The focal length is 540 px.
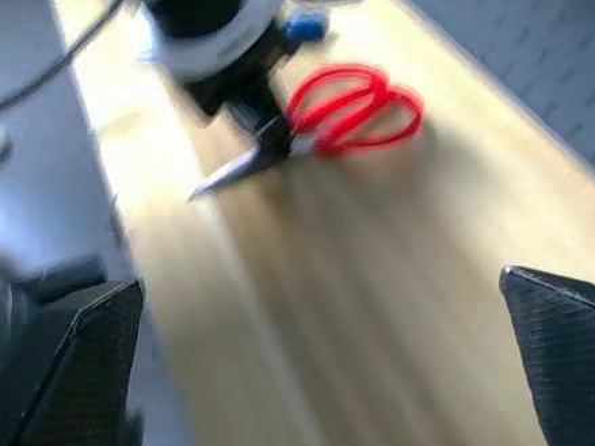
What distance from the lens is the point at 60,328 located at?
2.79 inches

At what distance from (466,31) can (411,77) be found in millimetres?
64

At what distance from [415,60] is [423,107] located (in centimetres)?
6.2

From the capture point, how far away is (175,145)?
0.342m

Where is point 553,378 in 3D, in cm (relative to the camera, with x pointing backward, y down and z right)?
(-8.5, 2.5, 4.1)

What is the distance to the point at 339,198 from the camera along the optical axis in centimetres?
31.9

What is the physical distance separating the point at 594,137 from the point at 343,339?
0.700 ft

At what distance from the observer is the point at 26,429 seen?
57mm

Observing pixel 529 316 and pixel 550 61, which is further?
pixel 550 61

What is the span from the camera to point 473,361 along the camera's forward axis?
9.88 inches

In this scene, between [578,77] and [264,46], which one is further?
[578,77]

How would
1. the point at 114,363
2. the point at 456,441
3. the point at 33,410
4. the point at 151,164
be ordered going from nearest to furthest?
the point at 33,410 → the point at 114,363 → the point at 456,441 → the point at 151,164

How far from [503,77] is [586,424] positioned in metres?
0.365

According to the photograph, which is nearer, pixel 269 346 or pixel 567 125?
pixel 269 346

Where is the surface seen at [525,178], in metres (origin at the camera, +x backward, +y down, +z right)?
(-0.338, -0.028, 0.141)

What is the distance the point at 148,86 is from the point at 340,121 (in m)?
0.142

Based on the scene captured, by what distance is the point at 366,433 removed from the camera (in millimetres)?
225

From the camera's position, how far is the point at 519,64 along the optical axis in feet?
1.255

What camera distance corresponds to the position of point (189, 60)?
254 mm

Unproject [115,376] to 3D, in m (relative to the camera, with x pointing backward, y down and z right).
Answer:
(-0.083, 0.025, -0.029)

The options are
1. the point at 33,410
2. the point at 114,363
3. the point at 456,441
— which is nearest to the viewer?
the point at 33,410

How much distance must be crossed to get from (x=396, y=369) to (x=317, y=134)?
0.167m

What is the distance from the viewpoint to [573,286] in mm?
85
